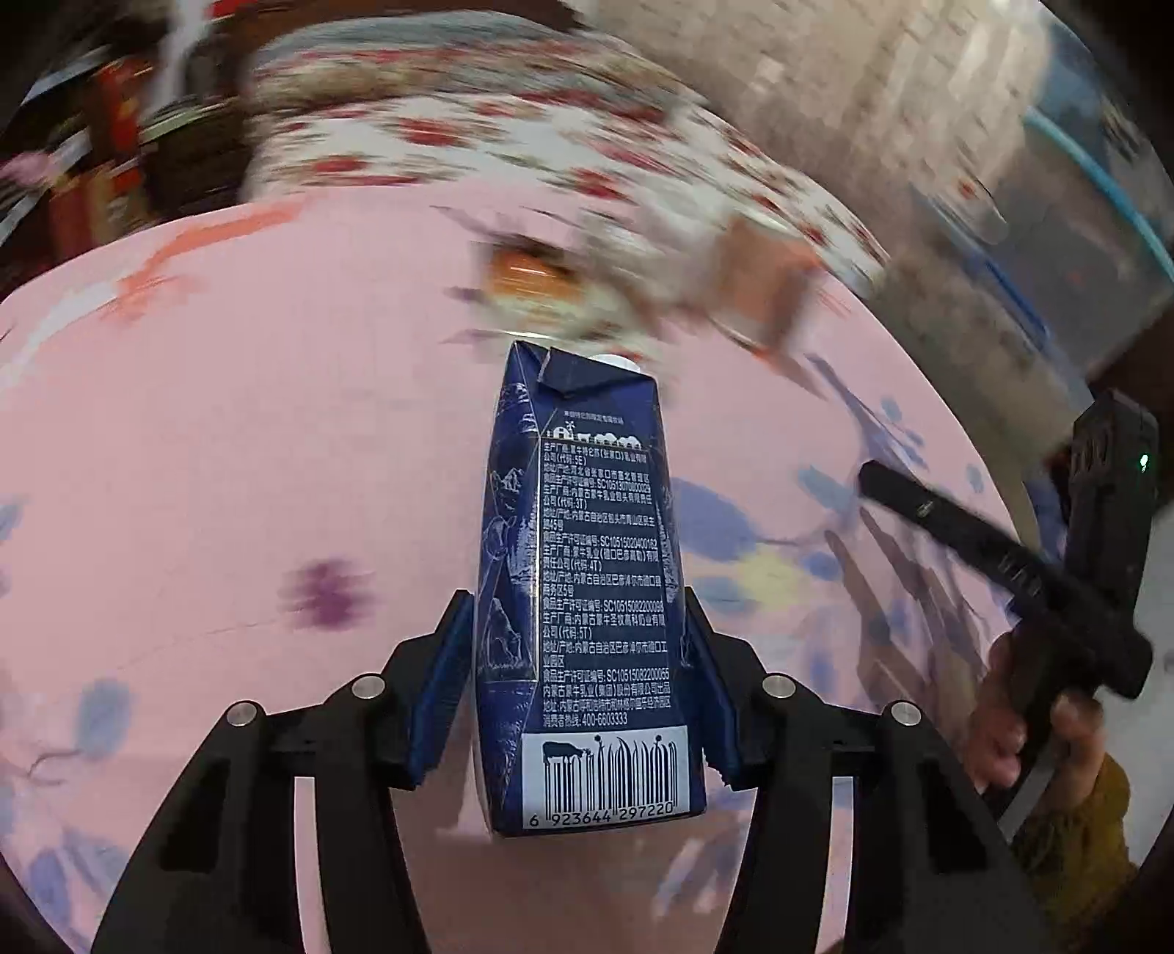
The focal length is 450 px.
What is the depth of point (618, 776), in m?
0.07
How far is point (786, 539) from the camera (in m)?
0.20
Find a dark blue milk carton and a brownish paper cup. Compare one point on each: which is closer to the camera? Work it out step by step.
Dark blue milk carton: at (588, 588), depth ~ 9.4 cm
Brownish paper cup: at (764, 294), depth ~ 26.3 cm
Depths: 9.4 < 26.3
Closer to the camera: dark blue milk carton
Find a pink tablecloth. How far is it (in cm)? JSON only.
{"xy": [221, 441], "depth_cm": 14.8}
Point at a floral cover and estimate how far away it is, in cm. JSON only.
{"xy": [514, 125], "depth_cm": 73.0}
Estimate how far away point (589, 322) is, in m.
0.23
